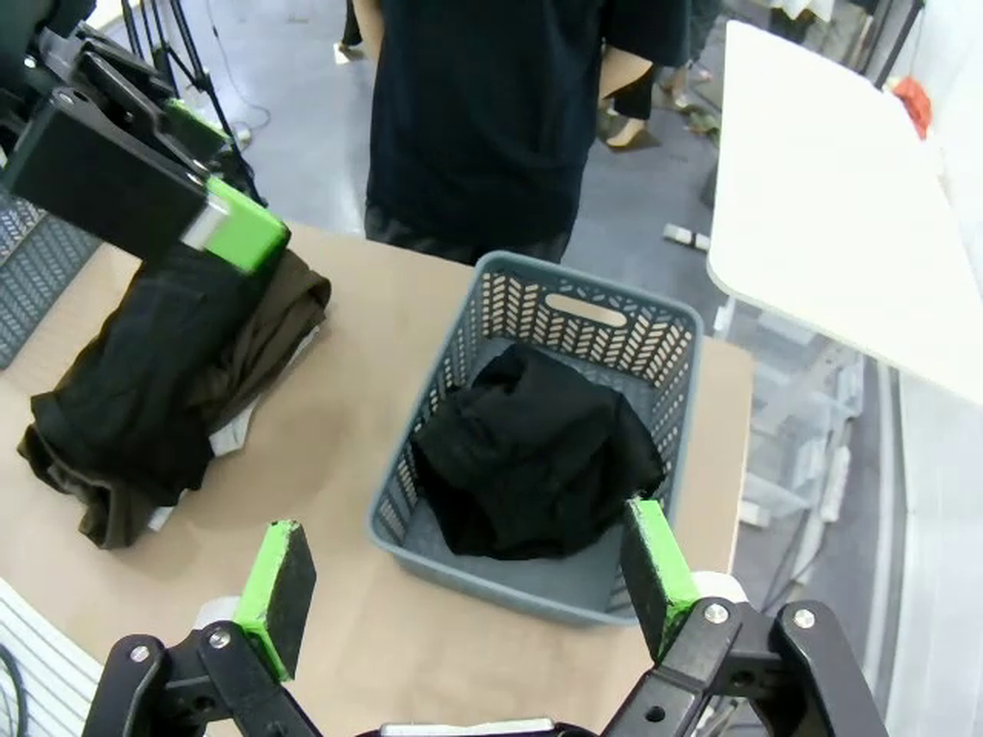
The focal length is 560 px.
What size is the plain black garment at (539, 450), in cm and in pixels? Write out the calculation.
Physical size ≈ 19.7 cm
Endpoints: (441, 530), (614, 391)
Size in pixels = √((614 − 441)² + (530 − 391)²) = 222 px
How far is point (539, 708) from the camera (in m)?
0.436
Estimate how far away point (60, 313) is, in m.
0.625
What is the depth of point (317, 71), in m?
2.558
